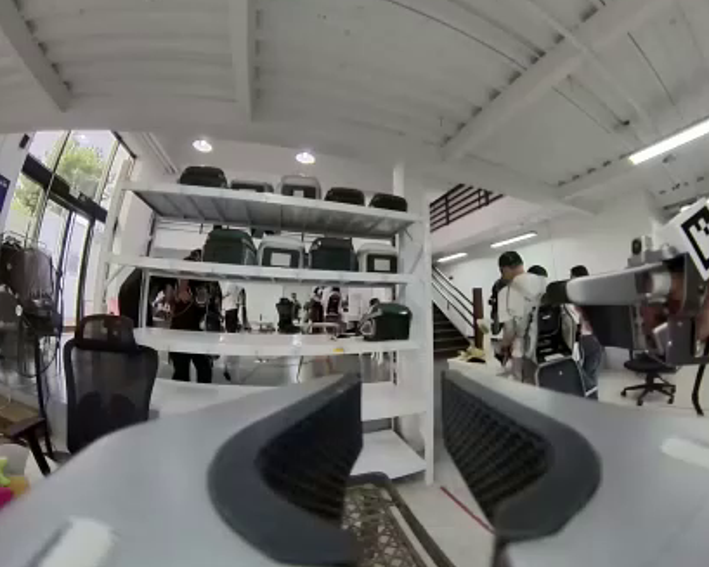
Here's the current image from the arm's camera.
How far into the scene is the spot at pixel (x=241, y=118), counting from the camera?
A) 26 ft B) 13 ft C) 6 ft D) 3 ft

C) 6 ft

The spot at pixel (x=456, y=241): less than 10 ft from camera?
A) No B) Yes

A) No

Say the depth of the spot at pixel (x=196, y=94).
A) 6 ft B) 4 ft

A) 6 ft

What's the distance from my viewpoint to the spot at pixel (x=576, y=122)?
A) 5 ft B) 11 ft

A) 5 ft

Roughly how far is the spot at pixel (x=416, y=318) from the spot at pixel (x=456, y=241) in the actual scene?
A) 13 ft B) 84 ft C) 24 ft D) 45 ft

A) 13 ft

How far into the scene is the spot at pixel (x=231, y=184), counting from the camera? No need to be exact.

5 ft

